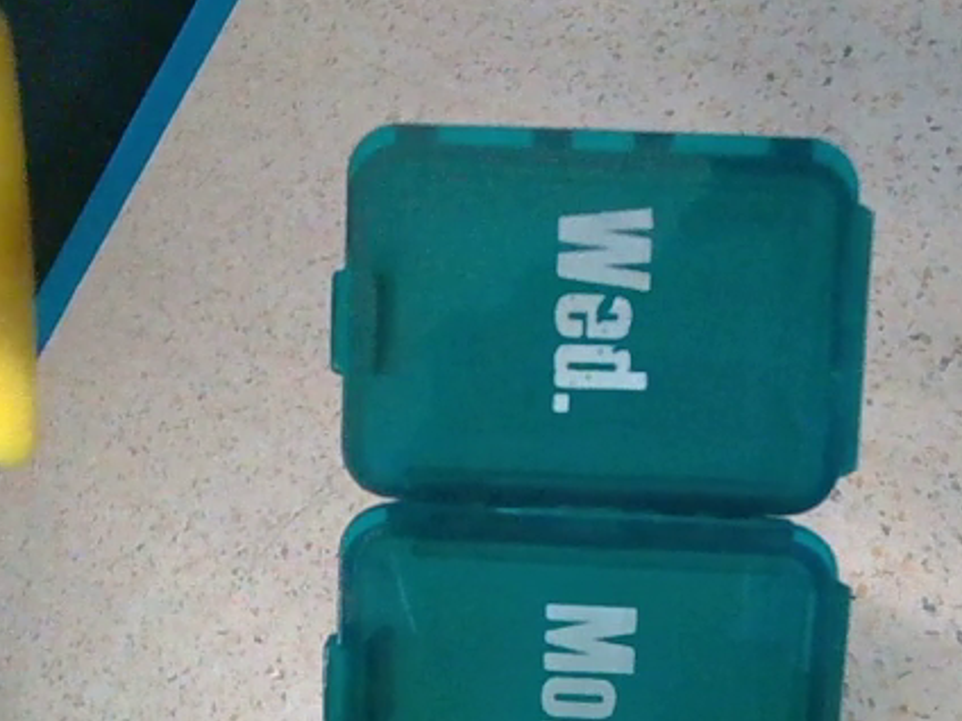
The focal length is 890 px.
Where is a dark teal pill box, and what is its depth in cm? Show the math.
Location: (586, 318)
Edges: (335, 309), (863, 329)
Size in pixels = √((863 − 335)² + (329 − 309)²) = 528 px
True size ≈ 4.0 cm
Distance = focal length × true size / size in pixels = 890 × 4.0 / 528 = 6.7 cm
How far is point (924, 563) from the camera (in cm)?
23.4
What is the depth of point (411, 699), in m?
0.069
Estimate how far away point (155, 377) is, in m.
0.471
